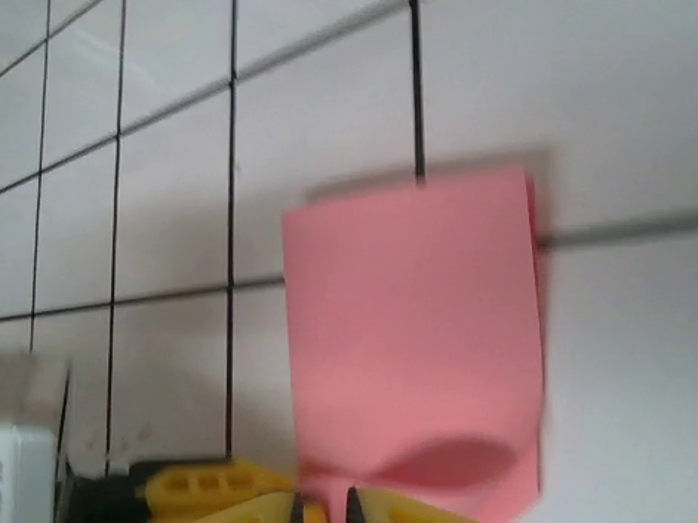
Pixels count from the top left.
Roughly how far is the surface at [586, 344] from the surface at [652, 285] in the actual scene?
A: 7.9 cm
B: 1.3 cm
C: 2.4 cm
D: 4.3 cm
C
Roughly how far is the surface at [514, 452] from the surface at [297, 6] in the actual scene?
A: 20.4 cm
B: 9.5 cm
A
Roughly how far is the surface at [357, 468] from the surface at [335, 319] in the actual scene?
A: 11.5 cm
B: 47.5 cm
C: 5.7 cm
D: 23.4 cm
C
